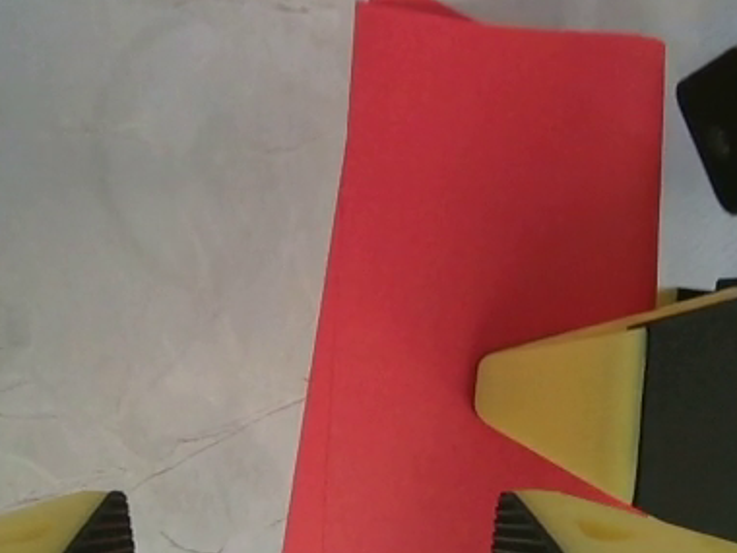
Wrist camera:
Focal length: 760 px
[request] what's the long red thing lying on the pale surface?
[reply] a folded piece of red cloth or paper
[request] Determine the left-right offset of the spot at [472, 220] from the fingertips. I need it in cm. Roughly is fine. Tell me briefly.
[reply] About 4 centimeters to the right, I think.
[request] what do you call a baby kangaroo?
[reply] a joey
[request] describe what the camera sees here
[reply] A flat red folded piece lies on a pale veined surface, with a yellow and black object resting on its right side and yellow gripper fingers at the bottom corners.
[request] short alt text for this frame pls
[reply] Wrist view of red folded material on pale surface
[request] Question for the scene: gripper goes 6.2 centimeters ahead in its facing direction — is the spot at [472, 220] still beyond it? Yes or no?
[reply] Yes
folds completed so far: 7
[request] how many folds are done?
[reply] 7 folds are done so far.
